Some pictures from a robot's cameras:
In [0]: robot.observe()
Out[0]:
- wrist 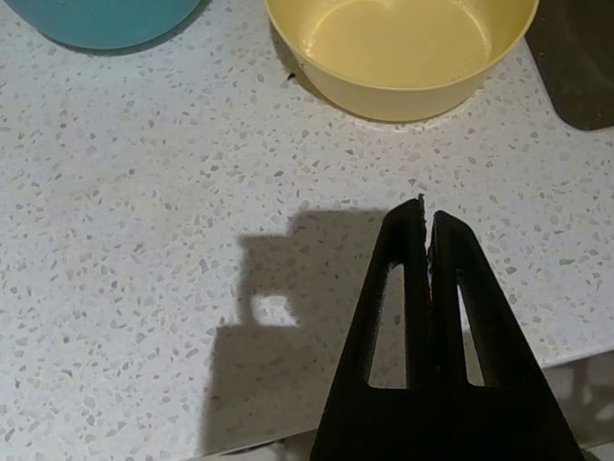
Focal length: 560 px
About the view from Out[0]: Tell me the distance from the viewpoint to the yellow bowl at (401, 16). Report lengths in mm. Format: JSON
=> {"result_mm": 296}
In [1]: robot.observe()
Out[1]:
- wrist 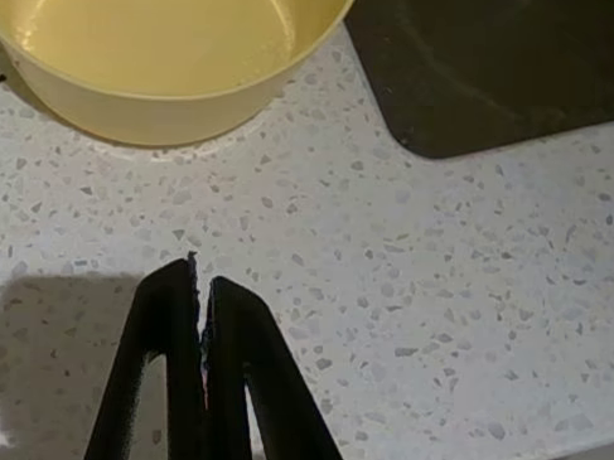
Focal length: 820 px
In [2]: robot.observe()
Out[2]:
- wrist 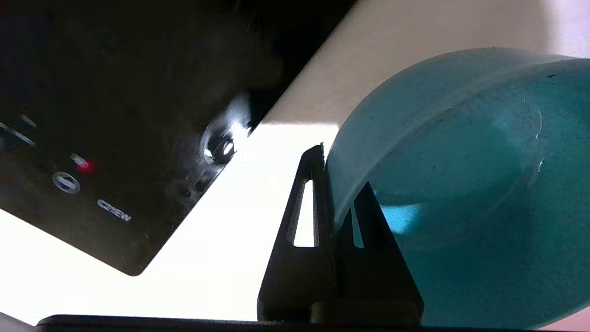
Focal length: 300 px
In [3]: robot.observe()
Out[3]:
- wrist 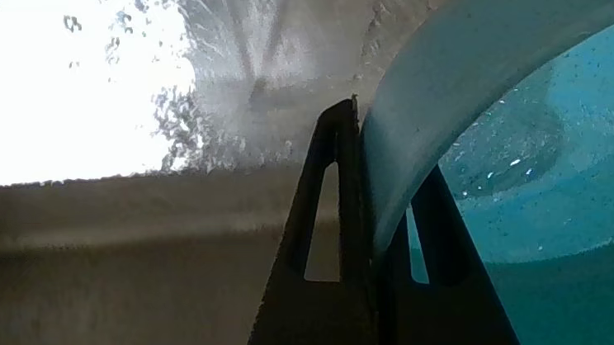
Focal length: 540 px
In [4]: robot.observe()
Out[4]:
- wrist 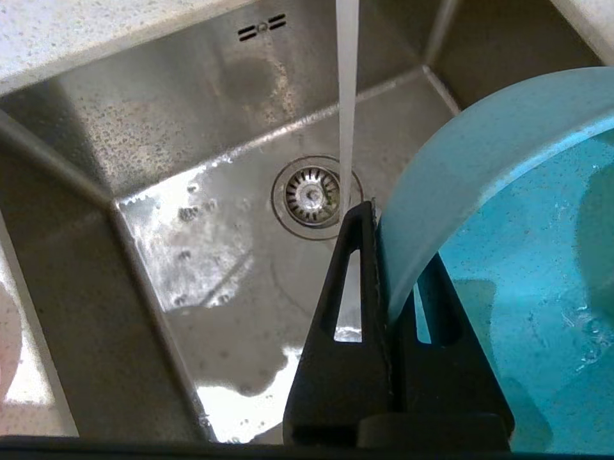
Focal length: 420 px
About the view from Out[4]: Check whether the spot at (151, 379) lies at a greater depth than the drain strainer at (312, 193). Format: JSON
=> {"result": false}
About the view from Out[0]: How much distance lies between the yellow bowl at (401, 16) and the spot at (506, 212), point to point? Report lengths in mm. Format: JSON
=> {"result_mm": 120}
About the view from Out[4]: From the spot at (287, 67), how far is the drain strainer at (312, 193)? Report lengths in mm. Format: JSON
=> {"result_mm": 158}
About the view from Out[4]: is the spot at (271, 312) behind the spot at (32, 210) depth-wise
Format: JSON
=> {"result": true}
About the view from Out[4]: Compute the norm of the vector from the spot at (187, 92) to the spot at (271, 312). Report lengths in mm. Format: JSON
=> {"result_mm": 261}
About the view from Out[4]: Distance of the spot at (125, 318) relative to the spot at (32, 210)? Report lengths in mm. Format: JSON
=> {"result_mm": 132}
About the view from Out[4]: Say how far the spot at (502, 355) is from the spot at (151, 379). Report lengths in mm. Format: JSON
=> {"result_mm": 353}
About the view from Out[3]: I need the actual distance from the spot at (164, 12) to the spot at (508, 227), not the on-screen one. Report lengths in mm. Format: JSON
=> {"result_mm": 280}
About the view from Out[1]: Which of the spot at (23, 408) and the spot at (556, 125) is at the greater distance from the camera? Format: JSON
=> {"result": "spot at (556, 125)"}
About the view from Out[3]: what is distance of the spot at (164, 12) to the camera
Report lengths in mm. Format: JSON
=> {"result_mm": 362}
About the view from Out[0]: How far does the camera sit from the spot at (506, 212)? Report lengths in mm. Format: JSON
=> {"result_mm": 261}
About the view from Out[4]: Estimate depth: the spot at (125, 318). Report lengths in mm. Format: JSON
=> {"result_mm": 424}
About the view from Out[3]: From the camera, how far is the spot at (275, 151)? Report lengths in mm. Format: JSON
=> {"result_mm": 430}
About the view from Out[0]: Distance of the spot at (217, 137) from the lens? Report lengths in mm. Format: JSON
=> {"result_mm": 290}
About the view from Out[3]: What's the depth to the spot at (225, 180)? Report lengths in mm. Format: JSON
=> {"result_mm": 423}
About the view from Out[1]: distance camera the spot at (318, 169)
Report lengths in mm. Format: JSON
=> {"result_mm": 296}
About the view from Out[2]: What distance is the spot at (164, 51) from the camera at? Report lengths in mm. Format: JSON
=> {"result_mm": 165}
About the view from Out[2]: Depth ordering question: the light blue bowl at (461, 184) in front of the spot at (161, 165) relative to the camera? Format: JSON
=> {"result": true}
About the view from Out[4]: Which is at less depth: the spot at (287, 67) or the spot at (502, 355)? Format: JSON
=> {"result": "spot at (502, 355)"}
